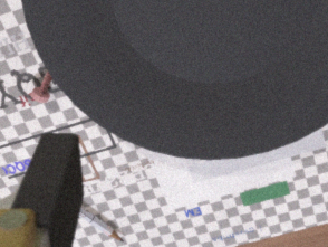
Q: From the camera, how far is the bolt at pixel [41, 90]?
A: 30.3 cm.
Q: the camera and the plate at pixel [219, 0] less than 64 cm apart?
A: Yes.
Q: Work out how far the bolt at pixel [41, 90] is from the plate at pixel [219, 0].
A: 12.7 cm.
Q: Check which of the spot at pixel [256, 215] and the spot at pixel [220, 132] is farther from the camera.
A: The spot at pixel [256, 215].
